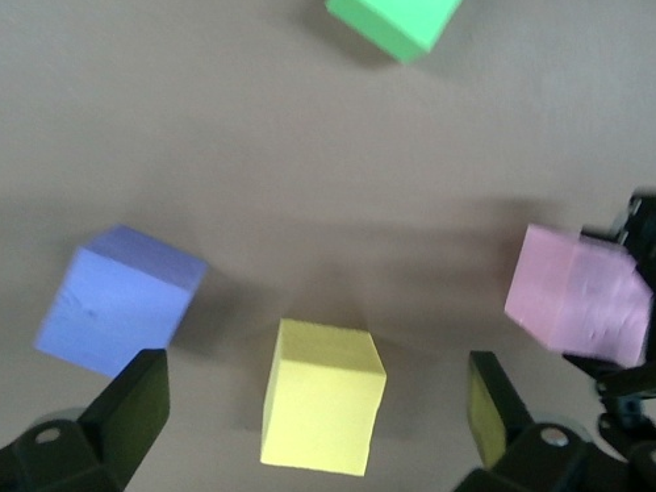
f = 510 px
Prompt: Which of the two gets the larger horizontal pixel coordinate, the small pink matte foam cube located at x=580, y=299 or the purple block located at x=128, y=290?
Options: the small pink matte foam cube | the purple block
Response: the small pink matte foam cube

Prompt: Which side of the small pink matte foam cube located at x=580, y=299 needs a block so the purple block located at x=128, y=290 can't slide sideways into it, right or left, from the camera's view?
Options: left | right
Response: left

